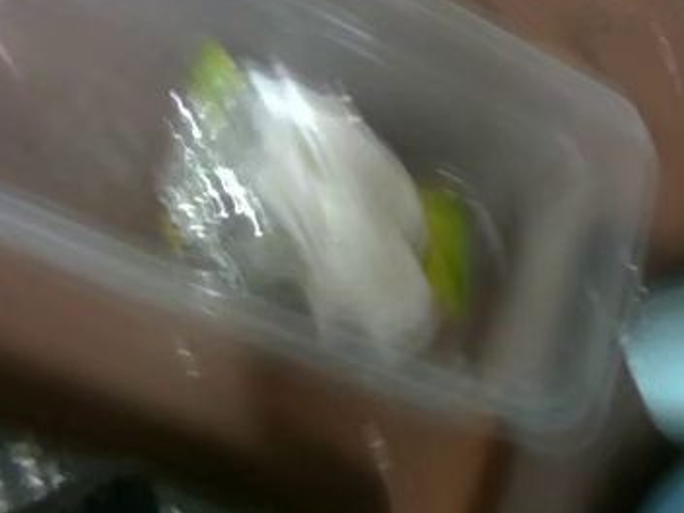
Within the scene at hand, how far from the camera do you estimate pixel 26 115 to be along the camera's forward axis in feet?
0.944

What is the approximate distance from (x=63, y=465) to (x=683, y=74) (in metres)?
0.392

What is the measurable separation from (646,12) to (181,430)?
0.364 meters

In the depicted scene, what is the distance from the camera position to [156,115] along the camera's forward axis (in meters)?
0.296

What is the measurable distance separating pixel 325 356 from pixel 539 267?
104 millimetres

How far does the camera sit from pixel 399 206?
0.261 metres

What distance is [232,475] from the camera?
0.261 meters

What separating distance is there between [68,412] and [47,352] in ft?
0.081

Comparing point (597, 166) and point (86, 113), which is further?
point (86, 113)

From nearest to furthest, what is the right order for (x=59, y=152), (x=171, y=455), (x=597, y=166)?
1. (x=597, y=166)
2. (x=171, y=455)
3. (x=59, y=152)

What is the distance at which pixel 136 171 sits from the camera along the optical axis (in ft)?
0.944

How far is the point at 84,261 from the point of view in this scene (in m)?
0.275

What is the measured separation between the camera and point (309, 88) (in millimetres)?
274

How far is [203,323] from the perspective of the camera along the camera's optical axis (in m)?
0.276

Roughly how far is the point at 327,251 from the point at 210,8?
0.358 feet

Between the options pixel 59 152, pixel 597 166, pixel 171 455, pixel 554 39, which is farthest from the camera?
pixel 554 39

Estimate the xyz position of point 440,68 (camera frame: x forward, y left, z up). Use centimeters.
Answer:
(24.6, -3.9, 7.4)

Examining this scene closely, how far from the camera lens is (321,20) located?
0.247 m

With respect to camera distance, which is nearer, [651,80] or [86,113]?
[86,113]

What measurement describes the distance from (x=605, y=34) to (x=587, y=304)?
0.715 feet

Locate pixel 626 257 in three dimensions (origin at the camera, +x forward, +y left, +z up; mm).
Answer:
(225, -107, 0)

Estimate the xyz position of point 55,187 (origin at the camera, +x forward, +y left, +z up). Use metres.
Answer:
(0.281, 0.114, 0.028)

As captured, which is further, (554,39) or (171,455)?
(554,39)
